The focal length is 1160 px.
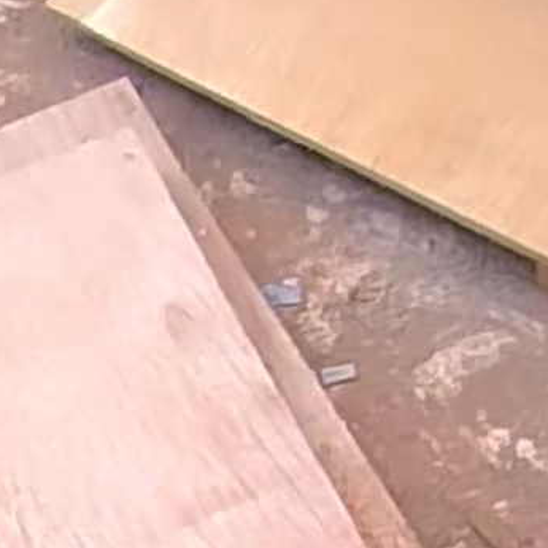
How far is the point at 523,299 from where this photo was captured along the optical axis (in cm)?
70.3

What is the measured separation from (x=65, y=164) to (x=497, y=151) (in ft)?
0.837

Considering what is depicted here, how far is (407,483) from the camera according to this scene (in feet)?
2.066

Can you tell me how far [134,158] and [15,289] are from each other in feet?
0.337

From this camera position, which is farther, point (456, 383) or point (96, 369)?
point (456, 383)

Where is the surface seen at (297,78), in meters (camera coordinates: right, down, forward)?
(0.014, -0.122, 0.734)

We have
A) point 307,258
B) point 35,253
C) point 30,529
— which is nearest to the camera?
point 30,529

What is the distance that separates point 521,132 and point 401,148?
7.0 centimetres

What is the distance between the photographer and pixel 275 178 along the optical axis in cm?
75.3

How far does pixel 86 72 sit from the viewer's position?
31.12 inches

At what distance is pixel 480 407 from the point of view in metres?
0.664

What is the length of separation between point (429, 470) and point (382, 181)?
0.579ft

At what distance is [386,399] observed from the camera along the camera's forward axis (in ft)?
2.171

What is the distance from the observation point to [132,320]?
1.833ft

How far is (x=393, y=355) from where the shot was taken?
681mm

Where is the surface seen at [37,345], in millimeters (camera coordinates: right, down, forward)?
(-115, 35, 553)

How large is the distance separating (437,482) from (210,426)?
163mm

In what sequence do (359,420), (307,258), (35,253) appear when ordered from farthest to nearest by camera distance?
(307,258) > (359,420) > (35,253)

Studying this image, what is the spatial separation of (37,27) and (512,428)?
16.99 inches

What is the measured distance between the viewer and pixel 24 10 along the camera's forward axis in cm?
83.5

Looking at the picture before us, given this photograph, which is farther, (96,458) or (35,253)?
(35,253)

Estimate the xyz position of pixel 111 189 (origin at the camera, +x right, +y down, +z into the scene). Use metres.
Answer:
(-0.085, -0.044, 0.601)

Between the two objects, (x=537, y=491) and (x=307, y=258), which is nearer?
(x=537, y=491)
